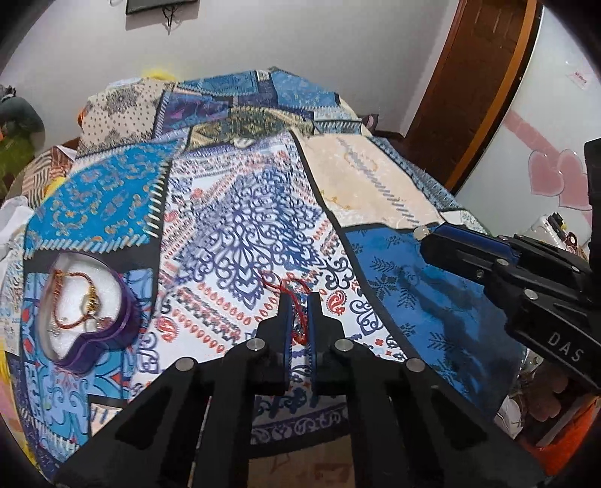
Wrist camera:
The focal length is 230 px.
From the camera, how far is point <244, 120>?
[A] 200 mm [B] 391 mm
[B]
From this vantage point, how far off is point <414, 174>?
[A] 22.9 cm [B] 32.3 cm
[B]
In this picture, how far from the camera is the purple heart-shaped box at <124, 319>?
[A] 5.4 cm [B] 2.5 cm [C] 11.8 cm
[C]
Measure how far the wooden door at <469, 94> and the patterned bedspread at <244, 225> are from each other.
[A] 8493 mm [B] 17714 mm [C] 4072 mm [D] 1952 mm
[D]
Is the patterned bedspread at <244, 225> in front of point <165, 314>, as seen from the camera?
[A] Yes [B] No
[B]
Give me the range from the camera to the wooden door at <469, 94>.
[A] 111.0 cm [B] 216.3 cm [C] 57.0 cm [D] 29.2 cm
[A]
